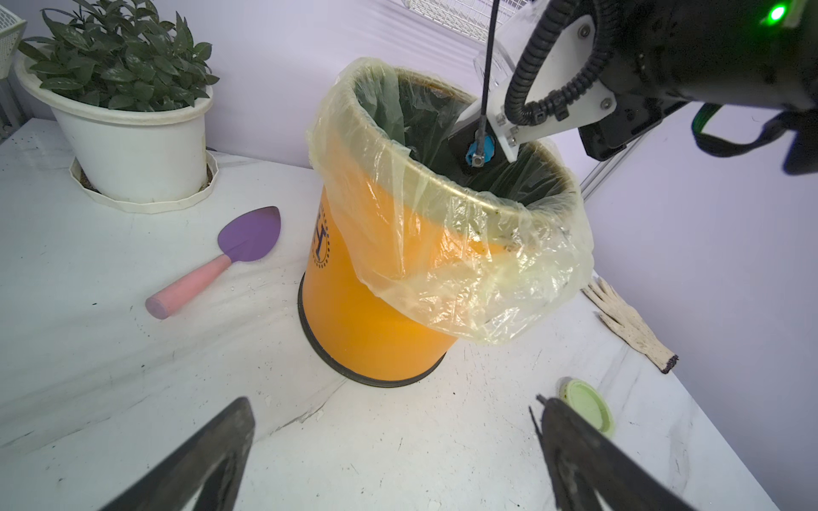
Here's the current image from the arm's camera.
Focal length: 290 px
Question: For a person standing where the camera is and facing the same way, which hand, right or left, is nearer to the purple trowel?
Answer: Left

Question: If the robot kept only the right half of the image, would the purple trowel still be visible?
Answer: No

